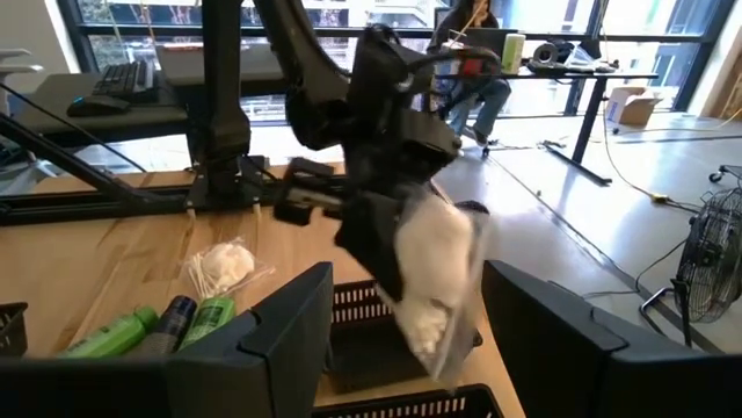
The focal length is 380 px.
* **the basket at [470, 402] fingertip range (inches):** 10.1
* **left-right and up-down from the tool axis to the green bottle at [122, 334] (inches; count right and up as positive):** [-10.9, -7.9]
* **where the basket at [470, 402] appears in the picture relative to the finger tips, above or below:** below
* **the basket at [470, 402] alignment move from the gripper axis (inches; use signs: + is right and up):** [2.6, -8.0]
